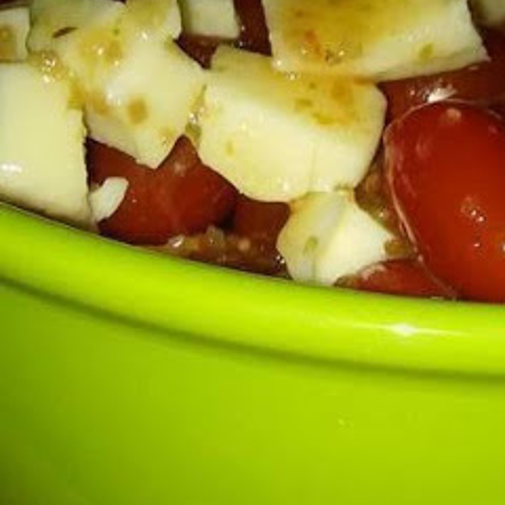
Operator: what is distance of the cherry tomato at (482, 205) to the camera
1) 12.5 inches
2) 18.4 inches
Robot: 1)
